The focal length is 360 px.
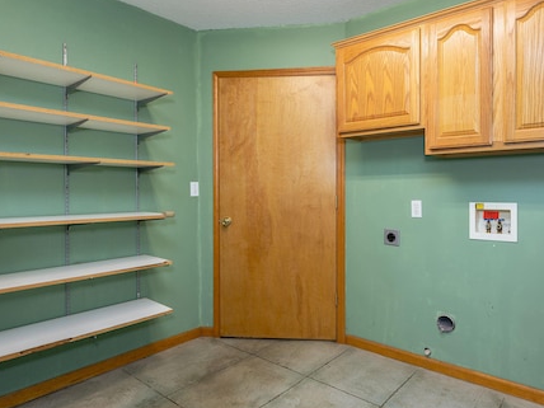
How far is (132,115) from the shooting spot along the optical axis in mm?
2795

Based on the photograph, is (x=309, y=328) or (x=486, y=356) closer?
(x=486, y=356)

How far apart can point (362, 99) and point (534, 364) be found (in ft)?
6.24

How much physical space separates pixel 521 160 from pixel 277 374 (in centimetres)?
206

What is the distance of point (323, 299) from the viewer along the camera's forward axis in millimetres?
2913

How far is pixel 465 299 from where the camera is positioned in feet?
7.28

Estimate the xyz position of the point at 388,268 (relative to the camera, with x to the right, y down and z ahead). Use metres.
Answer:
(0.87, 0.48, 2.60)

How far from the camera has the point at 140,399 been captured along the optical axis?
90.9 inches

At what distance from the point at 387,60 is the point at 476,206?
107 cm

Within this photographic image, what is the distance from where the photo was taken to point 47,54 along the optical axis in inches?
96.0

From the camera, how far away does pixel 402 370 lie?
7.90ft

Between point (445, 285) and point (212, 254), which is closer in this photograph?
point (445, 285)

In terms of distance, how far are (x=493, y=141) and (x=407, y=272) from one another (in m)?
1.10

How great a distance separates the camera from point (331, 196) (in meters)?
2.87

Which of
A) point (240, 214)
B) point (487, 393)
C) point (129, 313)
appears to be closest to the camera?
point (487, 393)

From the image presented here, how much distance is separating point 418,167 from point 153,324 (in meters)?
2.30

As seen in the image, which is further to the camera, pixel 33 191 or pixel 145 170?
pixel 145 170

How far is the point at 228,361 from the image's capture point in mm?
2726

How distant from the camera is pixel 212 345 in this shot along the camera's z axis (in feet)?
9.95

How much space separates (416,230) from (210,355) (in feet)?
5.88

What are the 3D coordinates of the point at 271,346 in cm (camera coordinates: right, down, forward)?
(1, 113, 293)

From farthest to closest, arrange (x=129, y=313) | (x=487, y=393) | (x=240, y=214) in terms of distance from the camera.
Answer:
(x=240, y=214), (x=129, y=313), (x=487, y=393)

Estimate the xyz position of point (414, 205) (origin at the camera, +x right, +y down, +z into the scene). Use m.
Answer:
(1.01, 0.01, 2.44)
